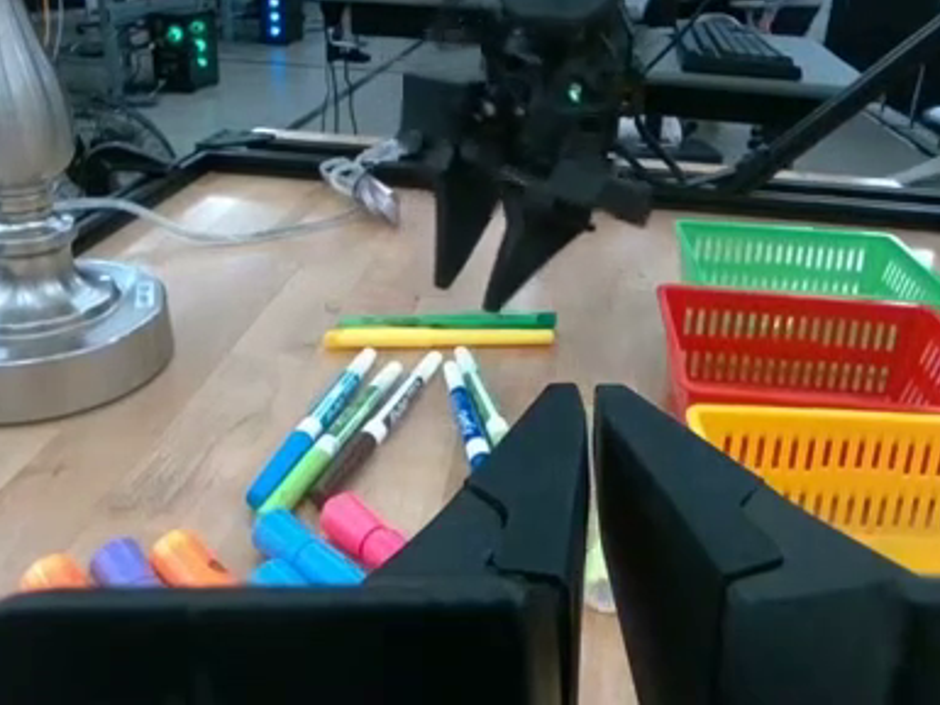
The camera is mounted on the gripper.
Prompt: Quick one: down or up in the image to get the gripper lined up with the orange marker located at (189, 567)?
Response: down

Prompt: Which way should someone move the green marker located at (291, 489) so it appears centred left-to-right in the photo, with the camera unchanged?
Response: right

Prompt: In which vertical direction within the image would the gripper move toward the green marker located at (291, 489)?
Response: down

Prompt: In the frame, are the gripper jaws left or right of the orange marker located at (189, 567)?
Response: right

